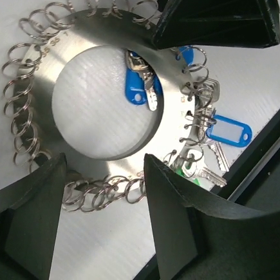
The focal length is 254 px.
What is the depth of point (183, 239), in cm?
7.4
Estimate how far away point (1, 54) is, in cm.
17.0
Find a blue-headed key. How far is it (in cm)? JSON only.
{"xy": [136, 88], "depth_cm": 19.7}
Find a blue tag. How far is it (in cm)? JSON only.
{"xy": [228, 129], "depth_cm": 22.4}
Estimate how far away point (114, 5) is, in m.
0.19
